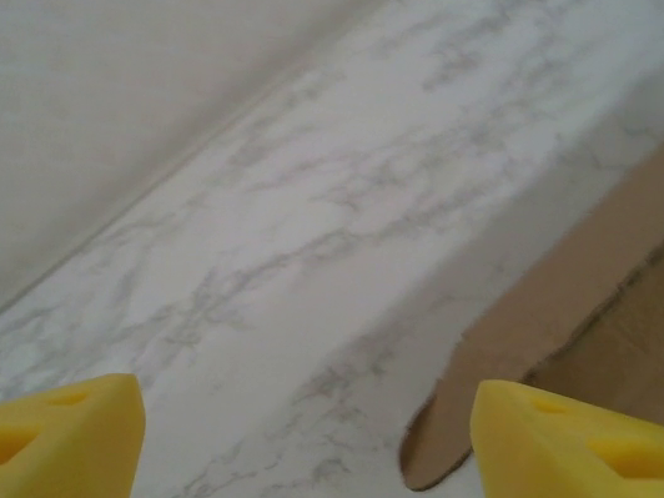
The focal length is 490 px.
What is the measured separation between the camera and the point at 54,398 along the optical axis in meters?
0.08

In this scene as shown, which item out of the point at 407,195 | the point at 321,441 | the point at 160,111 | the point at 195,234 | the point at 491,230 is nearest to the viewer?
the point at 321,441

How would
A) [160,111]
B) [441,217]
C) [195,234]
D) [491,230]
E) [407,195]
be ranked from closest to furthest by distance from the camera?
[491,230] → [441,217] → [407,195] → [195,234] → [160,111]

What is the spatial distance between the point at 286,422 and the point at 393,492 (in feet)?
0.28

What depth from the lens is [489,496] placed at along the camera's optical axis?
0.293ft

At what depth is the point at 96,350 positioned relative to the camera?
0.44m

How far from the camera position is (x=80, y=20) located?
0.45 m

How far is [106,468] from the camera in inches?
3.09

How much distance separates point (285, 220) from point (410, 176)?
0.383 ft

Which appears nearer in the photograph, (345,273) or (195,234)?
(345,273)

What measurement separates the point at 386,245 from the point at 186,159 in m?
0.30

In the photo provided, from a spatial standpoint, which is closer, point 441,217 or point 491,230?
point 491,230

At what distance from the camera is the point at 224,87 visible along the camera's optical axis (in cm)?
57.2

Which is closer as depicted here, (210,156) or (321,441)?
(321,441)

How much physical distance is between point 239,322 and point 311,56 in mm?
352

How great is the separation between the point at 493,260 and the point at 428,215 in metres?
0.07

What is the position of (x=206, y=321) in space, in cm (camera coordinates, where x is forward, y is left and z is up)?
(40.9, 10.6, -6.1)

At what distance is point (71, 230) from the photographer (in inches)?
22.17

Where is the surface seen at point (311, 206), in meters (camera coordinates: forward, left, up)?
(0.440, 0.019, 0.038)

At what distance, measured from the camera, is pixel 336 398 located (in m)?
0.33

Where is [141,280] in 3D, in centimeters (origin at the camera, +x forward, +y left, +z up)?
(47.1, 18.8, -3.1)

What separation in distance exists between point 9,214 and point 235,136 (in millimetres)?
263

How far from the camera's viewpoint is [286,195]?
0.46 meters
